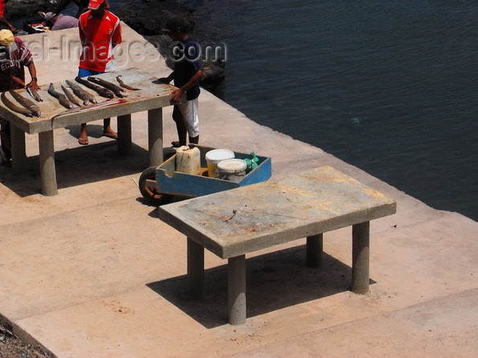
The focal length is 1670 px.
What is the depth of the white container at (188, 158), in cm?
1648.1
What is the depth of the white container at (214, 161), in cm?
1626.7
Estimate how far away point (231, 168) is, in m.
15.726
